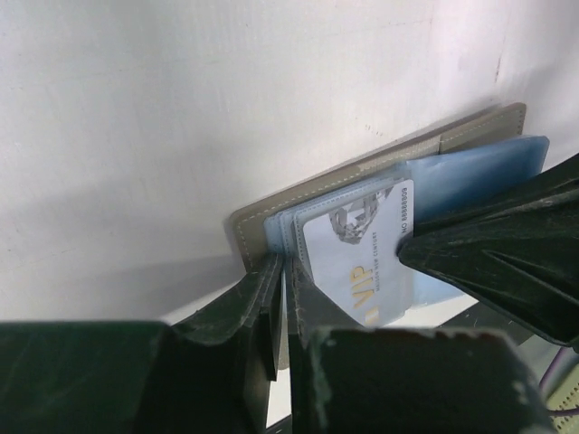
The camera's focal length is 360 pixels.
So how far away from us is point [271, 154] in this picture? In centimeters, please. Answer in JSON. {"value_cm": 12.9}
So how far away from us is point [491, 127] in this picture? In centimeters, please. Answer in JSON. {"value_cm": 17.7}
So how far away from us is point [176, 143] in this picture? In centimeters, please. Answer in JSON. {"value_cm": 11.0}
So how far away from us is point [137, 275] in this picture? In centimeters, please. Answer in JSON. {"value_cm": 12.6}
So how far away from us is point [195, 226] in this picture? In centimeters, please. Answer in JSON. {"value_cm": 12.8}
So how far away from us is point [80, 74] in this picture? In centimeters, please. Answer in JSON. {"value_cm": 9.0}
